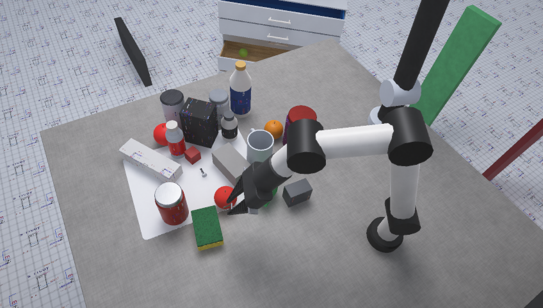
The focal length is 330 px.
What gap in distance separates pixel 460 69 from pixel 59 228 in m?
2.252

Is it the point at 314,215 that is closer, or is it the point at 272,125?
the point at 314,215

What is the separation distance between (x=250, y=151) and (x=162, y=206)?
0.262 metres

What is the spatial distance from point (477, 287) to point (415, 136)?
21.72 inches

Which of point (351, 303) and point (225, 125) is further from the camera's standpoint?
point (225, 125)

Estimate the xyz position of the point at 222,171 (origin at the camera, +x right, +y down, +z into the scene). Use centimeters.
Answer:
(-13.8, 4.8, 93.1)

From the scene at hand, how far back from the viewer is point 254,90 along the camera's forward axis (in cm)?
115.5

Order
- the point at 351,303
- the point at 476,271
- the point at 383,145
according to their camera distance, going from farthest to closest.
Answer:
the point at 476,271, the point at 351,303, the point at 383,145

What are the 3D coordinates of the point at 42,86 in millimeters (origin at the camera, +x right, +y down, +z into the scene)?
(-1595, -471, 2301)

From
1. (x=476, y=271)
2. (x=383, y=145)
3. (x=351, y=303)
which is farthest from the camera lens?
(x=476, y=271)

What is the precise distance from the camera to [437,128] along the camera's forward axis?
2353mm

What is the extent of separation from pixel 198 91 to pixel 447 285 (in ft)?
3.030

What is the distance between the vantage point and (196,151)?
0.943 m

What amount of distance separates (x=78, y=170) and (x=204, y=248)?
1.413ft

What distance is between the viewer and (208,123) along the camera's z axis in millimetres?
903

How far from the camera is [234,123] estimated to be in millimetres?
959

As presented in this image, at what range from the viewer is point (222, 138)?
101.8 cm

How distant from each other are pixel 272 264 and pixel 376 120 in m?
0.569

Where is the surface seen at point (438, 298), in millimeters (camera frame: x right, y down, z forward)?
(398, 343, 786)

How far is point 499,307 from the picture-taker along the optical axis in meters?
0.784

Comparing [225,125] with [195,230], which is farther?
[225,125]

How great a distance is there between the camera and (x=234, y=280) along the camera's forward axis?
775 mm

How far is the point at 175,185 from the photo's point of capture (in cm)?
78.4
